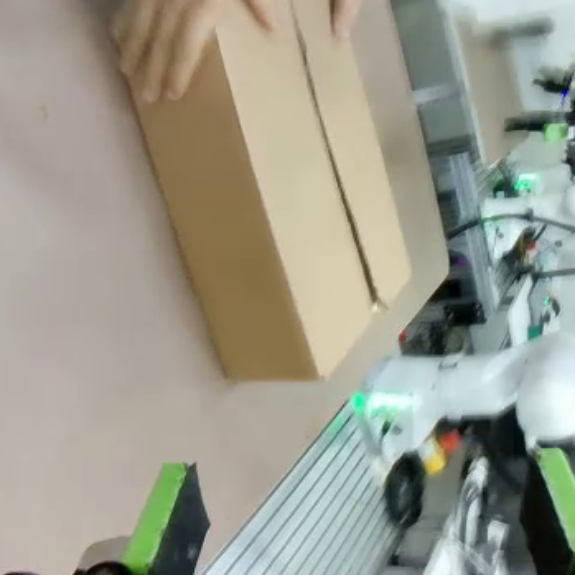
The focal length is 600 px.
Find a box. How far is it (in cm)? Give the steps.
Position in the image: (266, 154)
Edges: (226, 17), (329, 372)
Size in the image = √((329 − 226)² + (372 − 17)²) = 370 px
Actual size ≈ 30.5 cm
Distance from the camera = focal length × actual size ÷ size in the image = 600 × 30.5 ÷ 370 = 49.5 cm
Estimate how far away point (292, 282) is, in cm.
47.5
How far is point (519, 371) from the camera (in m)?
0.99
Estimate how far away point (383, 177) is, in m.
0.65
